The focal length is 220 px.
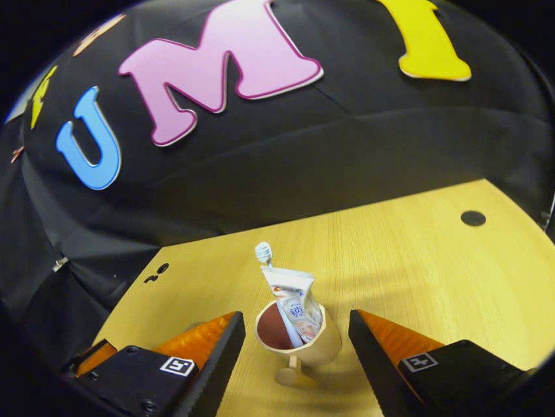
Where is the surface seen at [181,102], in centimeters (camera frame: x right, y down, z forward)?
(-18.6, -23.0, 32.6)

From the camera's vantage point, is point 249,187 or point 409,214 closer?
point 409,214

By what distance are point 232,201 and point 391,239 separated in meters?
0.367

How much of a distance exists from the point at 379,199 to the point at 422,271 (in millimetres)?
244

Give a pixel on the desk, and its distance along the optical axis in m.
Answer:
[429,273], 0.243 m

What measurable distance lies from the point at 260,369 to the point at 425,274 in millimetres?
289

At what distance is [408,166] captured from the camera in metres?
0.379

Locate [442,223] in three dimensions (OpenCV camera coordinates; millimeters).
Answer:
(314, 27, 315)

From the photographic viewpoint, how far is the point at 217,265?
0.505 meters

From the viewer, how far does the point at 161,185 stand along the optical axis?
0.479 m

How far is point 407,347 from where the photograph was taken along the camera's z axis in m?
0.066

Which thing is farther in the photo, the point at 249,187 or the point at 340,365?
the point at 249,187

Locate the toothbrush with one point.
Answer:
[264,253]

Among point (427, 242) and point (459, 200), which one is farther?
point (459, 200)

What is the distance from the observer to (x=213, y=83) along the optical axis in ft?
0.989

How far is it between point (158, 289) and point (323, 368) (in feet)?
1.700

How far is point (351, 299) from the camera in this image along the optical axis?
0.894 feet

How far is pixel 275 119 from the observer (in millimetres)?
352

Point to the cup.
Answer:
(309, 349)

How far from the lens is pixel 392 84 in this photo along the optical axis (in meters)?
0.271
